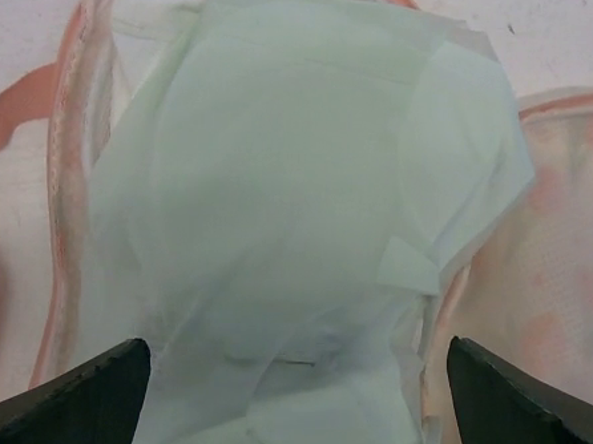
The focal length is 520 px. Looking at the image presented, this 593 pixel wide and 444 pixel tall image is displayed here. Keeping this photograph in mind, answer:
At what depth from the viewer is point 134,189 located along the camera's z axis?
19.8 centimetres

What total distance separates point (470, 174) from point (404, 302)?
2.24 inches

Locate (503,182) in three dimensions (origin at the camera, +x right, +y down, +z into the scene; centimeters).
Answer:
(8.3, -1.6, 20.4)

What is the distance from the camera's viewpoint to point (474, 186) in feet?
0.664

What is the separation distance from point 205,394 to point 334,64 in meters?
0.132

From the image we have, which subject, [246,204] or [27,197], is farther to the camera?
[27,197]

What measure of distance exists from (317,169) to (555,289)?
0.139 m

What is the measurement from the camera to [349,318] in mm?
203

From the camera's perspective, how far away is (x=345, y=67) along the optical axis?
0.199 meters

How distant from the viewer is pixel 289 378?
0.198 meters

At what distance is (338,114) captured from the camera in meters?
0.199

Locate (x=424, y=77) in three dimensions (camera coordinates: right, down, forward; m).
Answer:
(0.050, -0.056, 0.203)

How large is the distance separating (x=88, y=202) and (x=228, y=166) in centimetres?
5.6

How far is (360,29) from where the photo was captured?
0.201 m

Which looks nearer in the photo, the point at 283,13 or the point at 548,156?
the point at 283,13

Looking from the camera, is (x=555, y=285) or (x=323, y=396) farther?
(x=555, y=285)

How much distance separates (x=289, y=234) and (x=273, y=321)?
0.112 ft

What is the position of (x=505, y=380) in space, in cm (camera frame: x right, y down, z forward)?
(4.4, 3.3, 10.4)

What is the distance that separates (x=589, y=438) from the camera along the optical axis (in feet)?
0.243

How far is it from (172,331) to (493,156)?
0.467 ft

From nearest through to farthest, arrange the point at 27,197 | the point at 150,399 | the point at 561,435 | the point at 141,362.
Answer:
the point at 561,435, the point at 141,362, the point at 150,399, the point at 27,197

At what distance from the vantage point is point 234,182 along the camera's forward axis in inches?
7.71

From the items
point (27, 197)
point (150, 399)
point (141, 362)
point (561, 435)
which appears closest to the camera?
point (561, 435)
